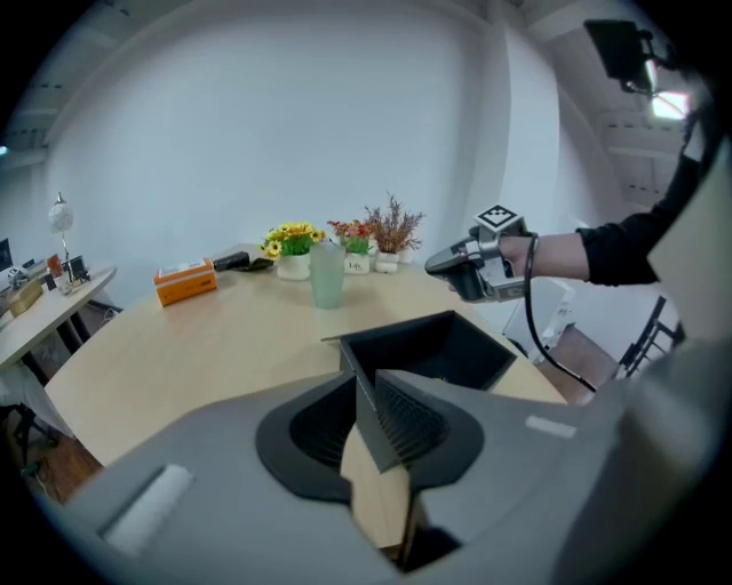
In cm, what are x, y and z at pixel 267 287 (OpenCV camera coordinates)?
(-27.7, -1.1, 44.1)

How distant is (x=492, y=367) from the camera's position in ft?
0.689

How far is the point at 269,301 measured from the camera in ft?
1.265

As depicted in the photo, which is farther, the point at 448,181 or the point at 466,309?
the point at 448,181

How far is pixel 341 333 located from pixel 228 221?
955 mm

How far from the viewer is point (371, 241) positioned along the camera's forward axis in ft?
2.070

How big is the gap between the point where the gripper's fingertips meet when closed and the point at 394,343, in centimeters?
13.5

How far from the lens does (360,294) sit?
487mm

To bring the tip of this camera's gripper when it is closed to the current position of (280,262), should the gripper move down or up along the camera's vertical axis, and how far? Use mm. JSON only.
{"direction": "up", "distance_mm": 139}

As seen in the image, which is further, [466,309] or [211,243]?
[211,243]

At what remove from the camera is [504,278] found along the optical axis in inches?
8.94

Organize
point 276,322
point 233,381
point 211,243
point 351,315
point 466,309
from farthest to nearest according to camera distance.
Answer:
point 211,243, point 466,309, point 351,315, point 276,322, point 233,381

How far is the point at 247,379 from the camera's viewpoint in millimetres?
202

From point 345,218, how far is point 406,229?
1.305ft

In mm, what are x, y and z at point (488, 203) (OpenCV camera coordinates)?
(659, -474, 763)

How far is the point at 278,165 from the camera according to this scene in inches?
27.39

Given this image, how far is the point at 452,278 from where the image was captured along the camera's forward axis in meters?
0.312

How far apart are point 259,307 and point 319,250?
0.192 m

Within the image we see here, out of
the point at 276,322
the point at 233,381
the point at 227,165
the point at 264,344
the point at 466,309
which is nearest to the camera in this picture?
the point at 233,381

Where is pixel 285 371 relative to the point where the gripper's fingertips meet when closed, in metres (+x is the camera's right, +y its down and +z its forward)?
(-0.129, 0.067, 0.119)

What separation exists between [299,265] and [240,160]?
0.759m

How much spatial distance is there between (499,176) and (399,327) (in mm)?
1006

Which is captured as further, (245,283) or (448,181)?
(448,181)

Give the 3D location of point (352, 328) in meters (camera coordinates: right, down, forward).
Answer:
(-0.029, 0.077, 0.348)

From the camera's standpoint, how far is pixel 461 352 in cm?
26.3

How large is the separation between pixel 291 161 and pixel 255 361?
91.1cm

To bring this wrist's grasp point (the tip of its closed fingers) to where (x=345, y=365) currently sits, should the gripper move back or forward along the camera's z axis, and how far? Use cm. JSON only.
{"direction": "forward", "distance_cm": 8.2}
